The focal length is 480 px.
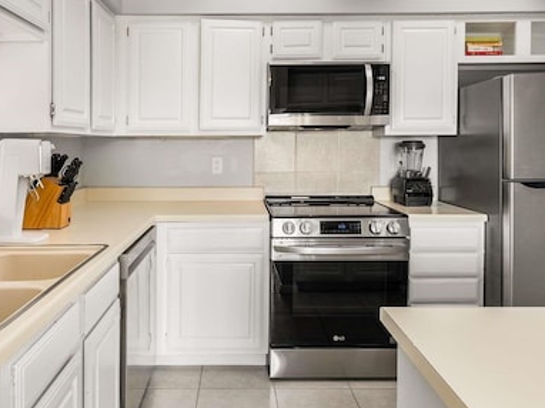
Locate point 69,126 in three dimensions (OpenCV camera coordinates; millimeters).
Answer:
(-940, -359, 2130)

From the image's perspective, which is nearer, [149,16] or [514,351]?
[514,351]

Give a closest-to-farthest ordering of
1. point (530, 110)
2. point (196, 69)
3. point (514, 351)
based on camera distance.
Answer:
point (514, 351) < point (530, 110) < point (196, 69)

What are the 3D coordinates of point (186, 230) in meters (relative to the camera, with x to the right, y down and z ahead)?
(-0.50, 0.14, 2.74)

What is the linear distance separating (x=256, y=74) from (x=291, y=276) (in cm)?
124

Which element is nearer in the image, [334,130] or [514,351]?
[514,351]

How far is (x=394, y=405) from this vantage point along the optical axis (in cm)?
256

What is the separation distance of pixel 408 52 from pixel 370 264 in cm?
134

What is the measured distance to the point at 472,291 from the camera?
9.39 feet

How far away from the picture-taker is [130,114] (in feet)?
9.60

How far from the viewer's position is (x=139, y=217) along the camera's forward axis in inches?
100

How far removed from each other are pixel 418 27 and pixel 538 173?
44.4 inches

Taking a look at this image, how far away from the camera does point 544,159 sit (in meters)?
2.51

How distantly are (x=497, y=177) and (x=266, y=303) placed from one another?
142cm

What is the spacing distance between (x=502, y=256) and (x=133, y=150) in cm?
232

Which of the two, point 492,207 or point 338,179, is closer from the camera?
point 492,207

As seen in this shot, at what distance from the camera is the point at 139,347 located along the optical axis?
7.26 feet

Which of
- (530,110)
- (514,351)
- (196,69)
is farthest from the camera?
(196,69)

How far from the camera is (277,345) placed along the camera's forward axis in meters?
2.77

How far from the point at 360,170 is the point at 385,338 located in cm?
111

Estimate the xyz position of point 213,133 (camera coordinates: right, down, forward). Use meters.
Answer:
(-0.38, -0.45, 2.99)

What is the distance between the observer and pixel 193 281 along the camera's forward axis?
109 inches

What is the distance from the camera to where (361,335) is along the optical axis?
2.80 metres
